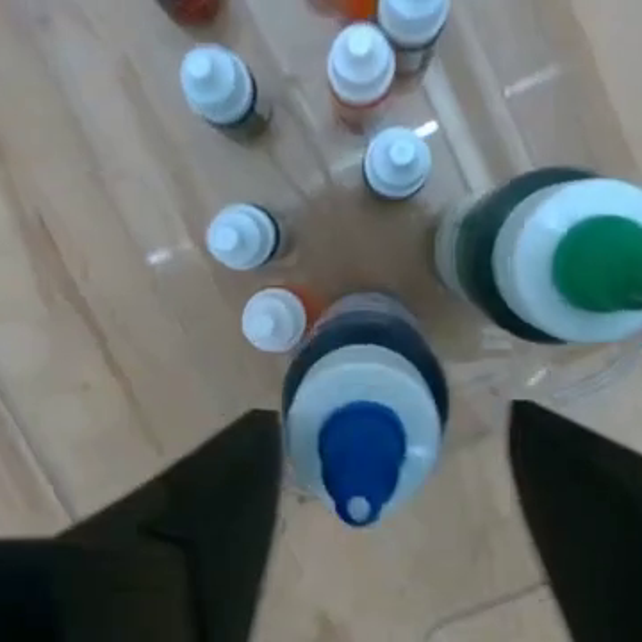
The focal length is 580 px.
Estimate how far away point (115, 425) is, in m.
0.218
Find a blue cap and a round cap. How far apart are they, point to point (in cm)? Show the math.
Blue cap: at (361, 436), depth: about 8.9 cm
Round cap: at (361, 61), depth: about 15.2 cm
Difference in the image plane: about 8.6 cm
Depth difference = 15.2 - 8.9 = 6.3 cm
Distance = sqrt(difference in the image plane^2 + depth difference^2) = sqrt(8.6^2 + 6.3^2) = 10.7 cm
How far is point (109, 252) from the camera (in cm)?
20.9
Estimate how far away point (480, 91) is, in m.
0.195
